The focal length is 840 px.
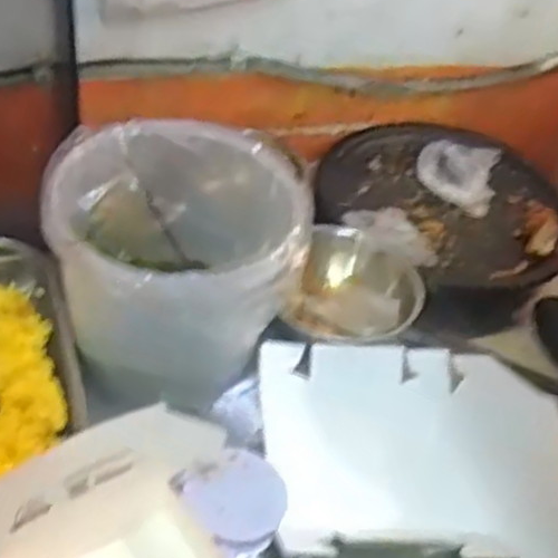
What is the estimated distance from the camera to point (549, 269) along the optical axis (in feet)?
3.778

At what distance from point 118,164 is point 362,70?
0.479 metres

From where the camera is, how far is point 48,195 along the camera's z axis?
32.41 inches

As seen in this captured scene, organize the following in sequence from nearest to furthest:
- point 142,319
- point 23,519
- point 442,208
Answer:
point 23,519 → point 142,319 → point 442,208

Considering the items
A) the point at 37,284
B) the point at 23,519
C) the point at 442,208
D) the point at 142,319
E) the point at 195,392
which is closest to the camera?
the point at 23,519

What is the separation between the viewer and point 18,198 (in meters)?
1.136

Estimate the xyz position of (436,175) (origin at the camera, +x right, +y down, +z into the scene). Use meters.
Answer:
(0.231, -0.151, 1.267)

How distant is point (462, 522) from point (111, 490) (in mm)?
386

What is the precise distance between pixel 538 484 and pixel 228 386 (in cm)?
35.5

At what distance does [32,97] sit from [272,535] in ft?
2.151

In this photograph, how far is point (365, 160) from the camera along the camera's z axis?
4.167 ft

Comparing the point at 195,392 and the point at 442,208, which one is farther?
the point at 442,208

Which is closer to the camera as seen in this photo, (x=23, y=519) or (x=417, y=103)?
(x=23, y=519)

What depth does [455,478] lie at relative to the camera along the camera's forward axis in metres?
0.938

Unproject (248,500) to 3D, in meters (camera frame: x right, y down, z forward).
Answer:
(-0.031, 0.225, 0.839)

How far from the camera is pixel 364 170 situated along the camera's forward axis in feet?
4.126

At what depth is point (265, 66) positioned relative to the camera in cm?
118.4

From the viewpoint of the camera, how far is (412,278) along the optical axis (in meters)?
1.010

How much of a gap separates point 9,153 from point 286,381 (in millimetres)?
502

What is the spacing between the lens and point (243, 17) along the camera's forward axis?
1.125m

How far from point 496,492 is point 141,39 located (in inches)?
27.25

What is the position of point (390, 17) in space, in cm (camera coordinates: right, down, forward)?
(15.2, -36.3, 120.0)

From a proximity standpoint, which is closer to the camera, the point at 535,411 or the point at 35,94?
the point at 535,411
